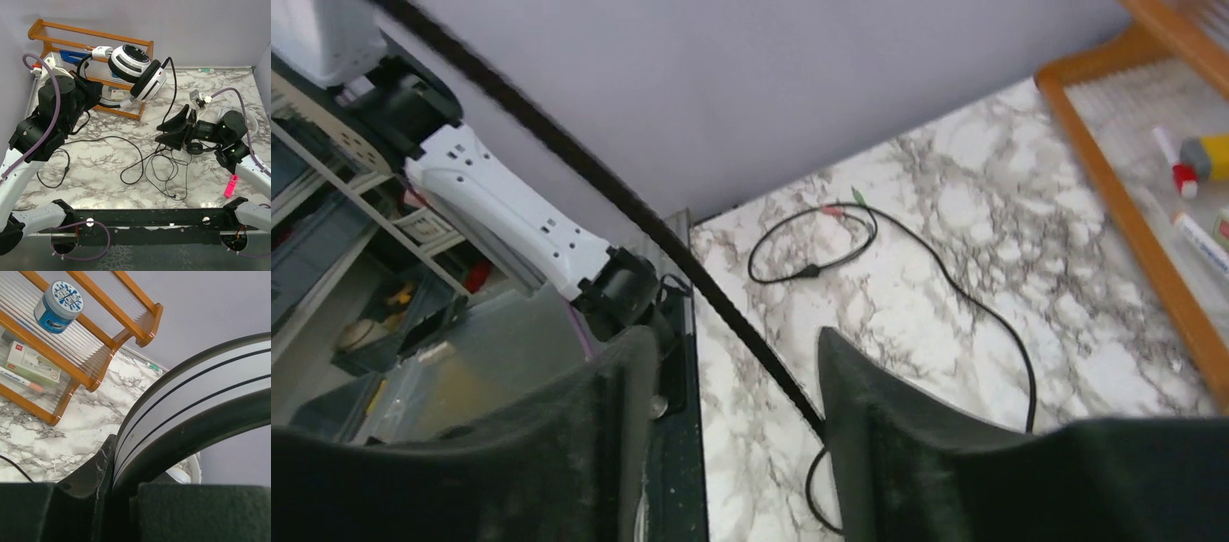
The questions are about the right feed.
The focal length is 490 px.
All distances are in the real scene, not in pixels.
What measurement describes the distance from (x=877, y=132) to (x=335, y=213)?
96.82 inches

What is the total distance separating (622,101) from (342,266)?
6.965 ft

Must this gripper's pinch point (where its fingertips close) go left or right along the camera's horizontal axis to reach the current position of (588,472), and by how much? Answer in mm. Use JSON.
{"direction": "left", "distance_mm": 25}

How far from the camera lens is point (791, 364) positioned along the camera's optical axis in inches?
20.38

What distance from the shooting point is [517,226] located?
1.551 feet

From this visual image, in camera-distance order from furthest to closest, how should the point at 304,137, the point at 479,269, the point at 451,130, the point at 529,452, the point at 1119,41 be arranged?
1. the point at 479,269
2. the point at 304,137
3. the point at 1119,41
4. the point at 451,130
5. the point at 529,452

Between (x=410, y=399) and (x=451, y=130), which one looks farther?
(x=410, y=399)

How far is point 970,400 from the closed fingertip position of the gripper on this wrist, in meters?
0.340

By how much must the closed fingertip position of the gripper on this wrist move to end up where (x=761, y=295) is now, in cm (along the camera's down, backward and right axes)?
(0.8, -46.2, 1.7)

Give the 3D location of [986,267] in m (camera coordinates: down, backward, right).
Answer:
(-0.006, -0.502, 0.241)

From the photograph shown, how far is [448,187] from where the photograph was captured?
45.3 cm

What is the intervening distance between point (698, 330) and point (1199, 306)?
0.479 m

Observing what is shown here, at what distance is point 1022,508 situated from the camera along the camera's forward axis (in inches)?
1.72

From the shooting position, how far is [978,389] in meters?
0.419

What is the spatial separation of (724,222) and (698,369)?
10.67 inches

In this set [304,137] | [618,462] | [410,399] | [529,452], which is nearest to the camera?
[529,452]

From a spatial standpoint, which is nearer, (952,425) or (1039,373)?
(952,425)

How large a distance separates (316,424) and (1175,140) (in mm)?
2907

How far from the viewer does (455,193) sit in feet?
1.496

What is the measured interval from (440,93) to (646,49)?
285 millimetres

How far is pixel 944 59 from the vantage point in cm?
71.6

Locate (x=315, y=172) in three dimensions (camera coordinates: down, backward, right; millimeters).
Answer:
(-446, -2123, -1915)

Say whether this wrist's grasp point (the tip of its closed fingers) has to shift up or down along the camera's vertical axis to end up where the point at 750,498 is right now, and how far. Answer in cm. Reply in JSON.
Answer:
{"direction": "down", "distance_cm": 18.2}

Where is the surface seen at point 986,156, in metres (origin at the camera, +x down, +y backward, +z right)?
(-0.149, -0.618, 0.297)

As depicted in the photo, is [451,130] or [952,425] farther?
[451,130]

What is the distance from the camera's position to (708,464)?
0.477m

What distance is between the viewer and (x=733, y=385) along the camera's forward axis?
1.741 feet
